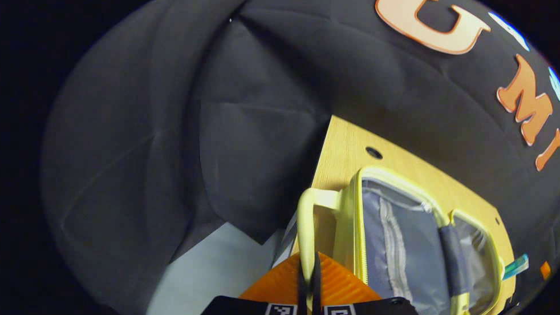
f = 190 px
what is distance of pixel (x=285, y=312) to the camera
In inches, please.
2.2in

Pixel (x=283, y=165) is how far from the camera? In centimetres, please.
69.5cm

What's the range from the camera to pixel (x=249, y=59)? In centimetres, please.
47.9cm

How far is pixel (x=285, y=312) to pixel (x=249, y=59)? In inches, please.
23.8in

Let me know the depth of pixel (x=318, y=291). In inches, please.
3.0in

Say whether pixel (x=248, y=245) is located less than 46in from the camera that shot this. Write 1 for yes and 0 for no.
1

